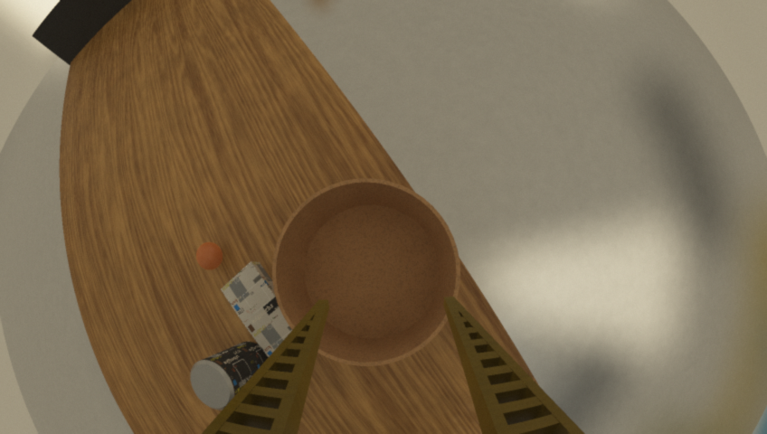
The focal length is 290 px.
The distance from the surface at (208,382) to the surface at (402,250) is 12 inches.
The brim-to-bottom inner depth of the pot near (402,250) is 4 inches.
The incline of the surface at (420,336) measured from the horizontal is 88°.
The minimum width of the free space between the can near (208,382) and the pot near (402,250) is 4 inches.
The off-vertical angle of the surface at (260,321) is 90°.
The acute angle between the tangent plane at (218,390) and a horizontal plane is 0°.
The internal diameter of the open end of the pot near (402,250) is 8 inches.
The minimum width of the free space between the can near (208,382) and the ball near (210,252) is 5 inches.
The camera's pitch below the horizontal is 80°.
